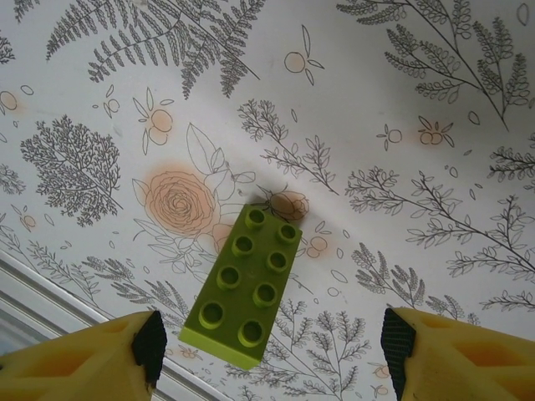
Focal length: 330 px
Q1. How wide do my fingers need to spread to hold the lime lego brick located at (229, 322) in inches?
A1. 1.2in

Q2. Compute the depth of the lime lego brick located at (229, 322) in camera coordinates. (Unit: inches)
A2. 4.8in

Q3. In the real world, how long is the lime lego brick located at (229, 322) in inches?
A3. 2.5in

